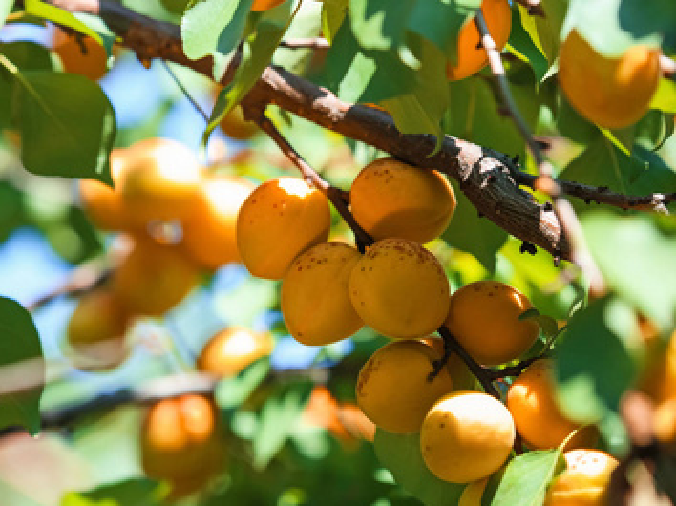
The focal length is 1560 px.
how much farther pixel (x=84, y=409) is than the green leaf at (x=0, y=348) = 0.205 m
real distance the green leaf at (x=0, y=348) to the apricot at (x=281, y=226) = 0.134 m
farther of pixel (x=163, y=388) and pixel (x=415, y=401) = pixel (x=163, y=388)
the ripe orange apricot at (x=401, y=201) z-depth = 0.604 m
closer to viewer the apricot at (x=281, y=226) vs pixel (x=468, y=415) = pixel (x=468, y=415)
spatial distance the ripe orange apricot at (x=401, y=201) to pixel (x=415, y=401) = 0.082 m
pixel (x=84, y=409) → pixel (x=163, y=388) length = 0.055 m
